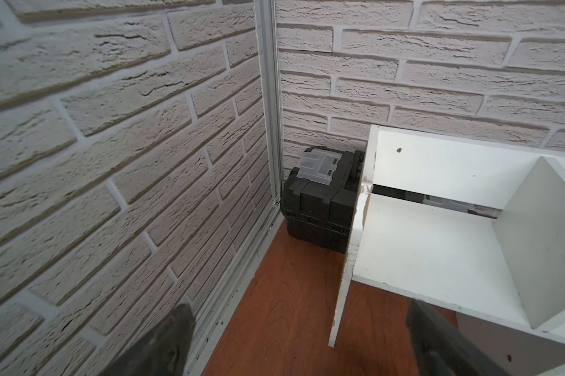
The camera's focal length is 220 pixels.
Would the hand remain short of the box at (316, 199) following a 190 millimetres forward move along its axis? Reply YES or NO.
YES
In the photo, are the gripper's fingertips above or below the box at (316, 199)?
below
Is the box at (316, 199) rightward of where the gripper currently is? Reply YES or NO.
YES
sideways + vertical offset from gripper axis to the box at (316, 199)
29 millimetres right and 164 millimetres down
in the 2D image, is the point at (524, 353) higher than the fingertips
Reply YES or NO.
NO
